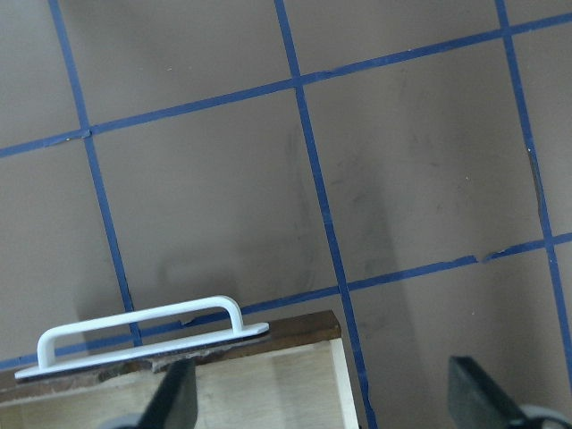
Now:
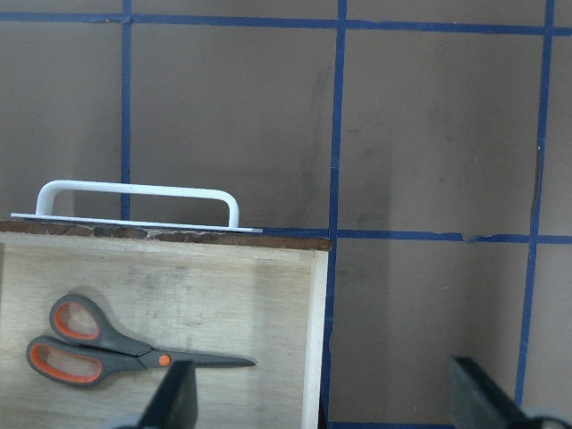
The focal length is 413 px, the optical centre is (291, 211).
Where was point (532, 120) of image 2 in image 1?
[513, 124]
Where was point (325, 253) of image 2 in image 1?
[337, 339]
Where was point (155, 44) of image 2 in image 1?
[120, 149]
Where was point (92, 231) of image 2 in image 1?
[97, 379]
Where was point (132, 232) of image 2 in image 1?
[138, 365]
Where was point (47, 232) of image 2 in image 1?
[53, 391]
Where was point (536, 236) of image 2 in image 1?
[551, 238]
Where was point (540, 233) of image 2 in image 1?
[554, 234]
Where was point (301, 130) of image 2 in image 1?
[285, 195]
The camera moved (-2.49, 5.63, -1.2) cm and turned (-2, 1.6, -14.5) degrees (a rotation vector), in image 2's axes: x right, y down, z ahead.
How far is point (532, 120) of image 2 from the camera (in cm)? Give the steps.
In image 1: (513, 124)
Lens distortion: small
Corrected for the turn = (513, 124) rotated by (2, -1.6, 14.5) degrees = (516, 167)
Disparity in y = 167 - 120 = 47 px
Pixels from centre = 167 - 211 = -44 px
Depth = (focal length · move down - pixels from centre · move ahead) / disparity = (413 · 5.63 - (-44) · (-1.2)) / 47 = (2325.19 - 52.8) / 47 = 2272.39 / 47 = 48.3 cm
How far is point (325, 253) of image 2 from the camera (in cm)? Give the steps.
In image 1: (337, 339)
Lens distortion: small
Corrected for the turn = (337, 339) rotated by (2, -1.6, 14.5) degrees = (294, 329)
Disparity in y = 329 - 253 = 76 px
Pixels from centre = 329 - 211 = 118 px
Depth = (focal length · move down - pixels from centre · move ahead) / disparity = (413 · 5.63 - 118 · (-1.2)) / 76 = (2325.19 - (-141.6)) / 76 = 2466.79 / 76 = 32.5 cm
